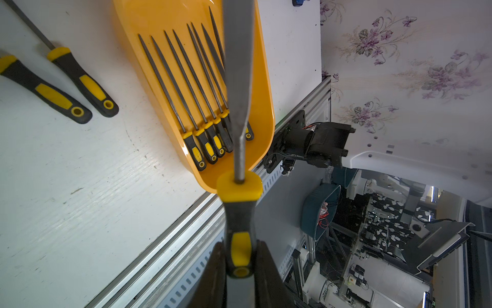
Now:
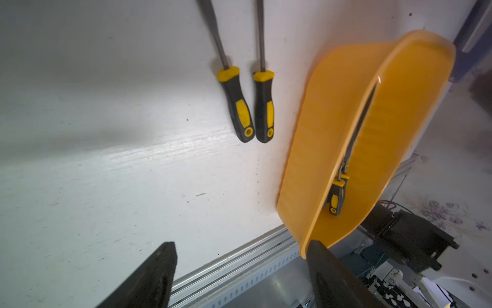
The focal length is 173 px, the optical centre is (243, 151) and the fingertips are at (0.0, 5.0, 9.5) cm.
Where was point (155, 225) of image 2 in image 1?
[36, 239]
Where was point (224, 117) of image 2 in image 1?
[45, 109]
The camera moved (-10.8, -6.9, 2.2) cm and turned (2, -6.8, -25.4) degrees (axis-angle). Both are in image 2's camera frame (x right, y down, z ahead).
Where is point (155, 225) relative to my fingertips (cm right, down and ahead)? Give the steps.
In image 1: (36, 239)
Lens distortion: small
Without the rotation = (36, 239) rotated by (-2, 6.8, 25.4) degrees = (62, 152)
Shift in x = 62 - 155 = -93 px
Pixels from centre = 62 - 243 = -181 px
Depth = (focal length * move right - pixels from centre * move ahead) / shift = (173 * (-10.8) - (-181) * 2.2) / (-93) = (-1868.4 - (-398.2)) / (-93) = -1470.2 / (-93) = 15.8 cm
Right of the camera ~ -8.1 cm
Down from the camera ~ 6.3 cm
From the fingertips = (right, down, depth) - fingertips = (-8.1, 6.3, 15.8) - (0.0, 5.0, 9.5) = (-8.1, 1.3, 6.3) cm
Between the fingers? no
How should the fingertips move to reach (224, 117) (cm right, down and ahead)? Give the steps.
In image 1: (45, 109)
Lens distortion: small
Without the rotation = (45, 109) rotated by (-2, 6.8, 25.4) degrees = (119, 52)
Shift in x = 119 - 224 = -105 px
Pixels from centre = 119 - 243 = -124 px
Depth = (focal length * move right - pixels from centre * move ahead) / shift = (173 * (-10.8) - (-124) * 2.2) / (-105) = (-1868.4 - (-272.8)) / (-105) = -1595.6 / (-105) = 15.2 cm
Right of the camera ~ -1.7 cm
Down from the camera ~ -2.8 cm
From the fingertips = (right, down, depth) - fingertips = (-1.7, -2.8, 15.2) - (0.0, 5.0, 9.5) = (-1.7, -7.8, 5.7) cm
Between the fingers? no
